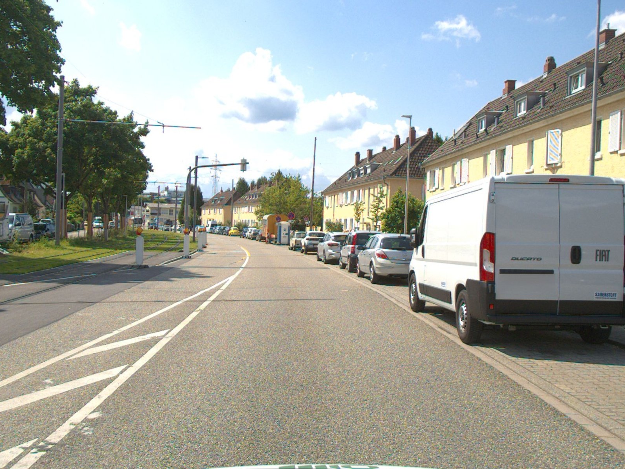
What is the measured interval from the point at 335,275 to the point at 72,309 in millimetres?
10878

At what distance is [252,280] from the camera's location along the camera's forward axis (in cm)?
1886

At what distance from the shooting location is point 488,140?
33801 millimetres

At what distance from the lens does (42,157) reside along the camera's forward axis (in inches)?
1719

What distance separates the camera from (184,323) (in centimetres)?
996

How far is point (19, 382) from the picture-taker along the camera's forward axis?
604cm

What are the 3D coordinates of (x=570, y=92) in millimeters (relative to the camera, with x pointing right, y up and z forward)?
(11139, 5821, 27514)

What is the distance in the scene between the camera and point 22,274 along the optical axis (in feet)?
62.1

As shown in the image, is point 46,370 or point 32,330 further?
point 32,330

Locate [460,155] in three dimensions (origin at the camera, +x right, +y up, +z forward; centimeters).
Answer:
(906, 461, 3883)

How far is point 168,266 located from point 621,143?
16995 millimetres

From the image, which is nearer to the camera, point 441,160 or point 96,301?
point 96,301

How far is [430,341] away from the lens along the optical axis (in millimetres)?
8625

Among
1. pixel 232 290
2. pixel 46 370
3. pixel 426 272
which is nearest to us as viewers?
pixel 46 370

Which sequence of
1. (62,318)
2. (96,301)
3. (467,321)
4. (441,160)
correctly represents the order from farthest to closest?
(441,160)
(96,301)
(62,318)
(467,321)

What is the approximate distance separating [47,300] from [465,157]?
1153 inches

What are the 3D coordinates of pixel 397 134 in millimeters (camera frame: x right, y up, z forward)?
(8943, 10065, 66754)

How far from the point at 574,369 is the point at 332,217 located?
237 ft

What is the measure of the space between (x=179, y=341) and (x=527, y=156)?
24530mm

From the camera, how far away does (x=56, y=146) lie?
43.8m

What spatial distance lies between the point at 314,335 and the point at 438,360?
2279 mm

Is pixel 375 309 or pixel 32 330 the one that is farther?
pixel 375 309

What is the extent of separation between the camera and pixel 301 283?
1788 centimetres
